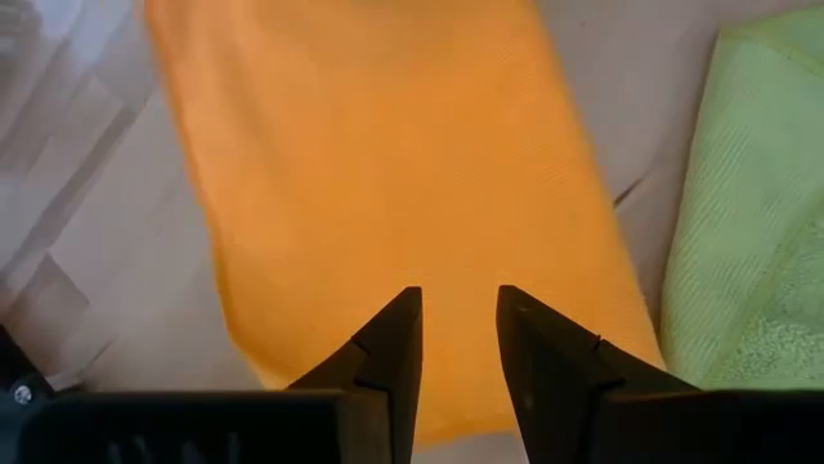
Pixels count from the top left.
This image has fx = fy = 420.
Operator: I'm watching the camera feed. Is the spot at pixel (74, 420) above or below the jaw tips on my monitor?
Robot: Below
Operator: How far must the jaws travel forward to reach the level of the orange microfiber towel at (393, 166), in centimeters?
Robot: 10.5 centimeters
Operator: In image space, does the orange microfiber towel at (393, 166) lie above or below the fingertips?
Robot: Above
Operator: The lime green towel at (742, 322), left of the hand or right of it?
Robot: Right
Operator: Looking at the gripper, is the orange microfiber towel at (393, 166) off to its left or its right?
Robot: Left
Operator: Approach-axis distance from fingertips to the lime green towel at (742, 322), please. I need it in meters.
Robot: 0.045 meters
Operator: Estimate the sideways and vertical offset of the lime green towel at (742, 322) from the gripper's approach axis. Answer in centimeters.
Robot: 11.9 centimeters right; 3.2 centimeters down
